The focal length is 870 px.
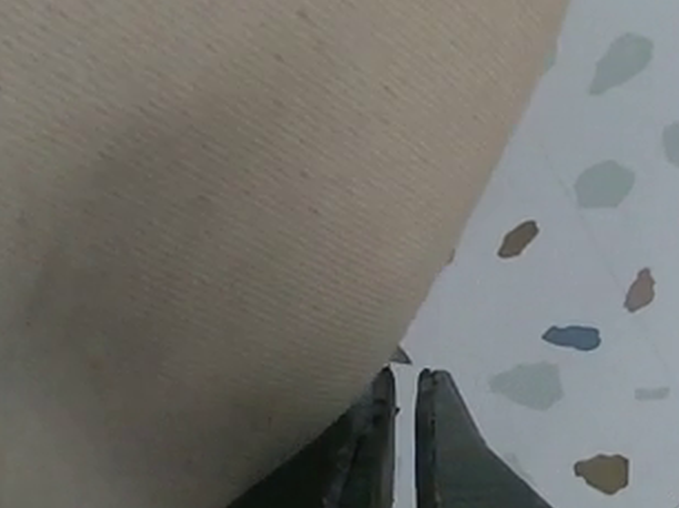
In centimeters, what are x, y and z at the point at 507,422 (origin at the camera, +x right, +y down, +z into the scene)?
(3.9, 4.0, 20.1)

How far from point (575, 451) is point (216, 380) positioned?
11.0 cm

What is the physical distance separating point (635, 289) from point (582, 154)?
39 millimetres

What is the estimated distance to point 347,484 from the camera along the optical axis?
96mm

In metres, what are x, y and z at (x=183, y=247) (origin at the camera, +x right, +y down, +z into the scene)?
(-0.023, -0.001, 0.132)

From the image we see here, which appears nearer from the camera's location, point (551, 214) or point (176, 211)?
point (176, 211)

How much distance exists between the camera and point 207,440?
143 mm

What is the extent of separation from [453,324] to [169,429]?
0.226ft

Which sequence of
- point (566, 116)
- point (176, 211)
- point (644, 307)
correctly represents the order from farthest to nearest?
point (644, 307)
point (566, 116)
point (176, 211)

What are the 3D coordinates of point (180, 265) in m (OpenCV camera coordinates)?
(-0.023, 0.002, 0.133)

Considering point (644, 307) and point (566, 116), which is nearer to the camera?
point (566, 116)

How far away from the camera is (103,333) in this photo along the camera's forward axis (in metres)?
0.14

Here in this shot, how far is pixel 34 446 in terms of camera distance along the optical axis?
0.14 metres

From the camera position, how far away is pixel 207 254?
13.3 centimetres

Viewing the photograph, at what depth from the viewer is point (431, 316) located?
0.18 metres

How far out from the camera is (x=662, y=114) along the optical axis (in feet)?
0.60

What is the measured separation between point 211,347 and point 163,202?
0.077ft

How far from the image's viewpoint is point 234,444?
14.3 centimetres

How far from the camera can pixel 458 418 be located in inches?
4.61

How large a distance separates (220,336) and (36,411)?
0.03m

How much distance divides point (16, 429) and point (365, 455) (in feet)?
0.21

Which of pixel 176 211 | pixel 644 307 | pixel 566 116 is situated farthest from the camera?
pixel 644 307
